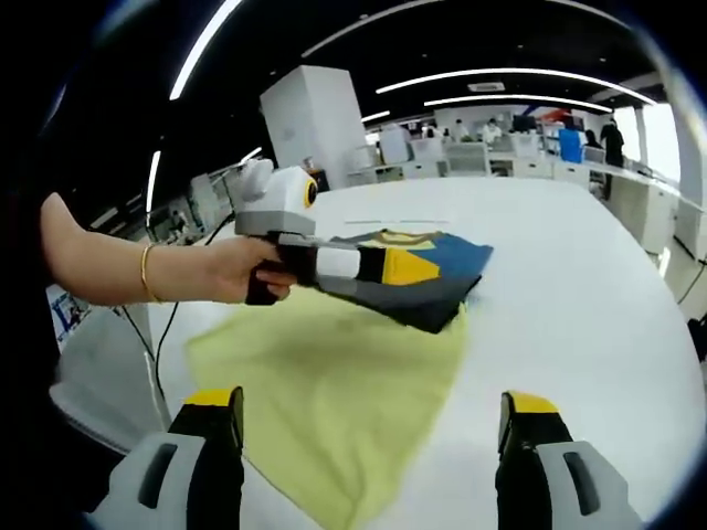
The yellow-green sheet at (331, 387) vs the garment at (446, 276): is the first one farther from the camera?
No.
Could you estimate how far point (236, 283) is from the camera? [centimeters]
19.1 centimeters.
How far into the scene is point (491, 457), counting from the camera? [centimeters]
10.6 centimeters.
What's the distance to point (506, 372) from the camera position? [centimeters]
15.8 centimeters.
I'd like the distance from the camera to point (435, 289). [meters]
0.265 meters.
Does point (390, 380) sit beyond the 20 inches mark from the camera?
No.
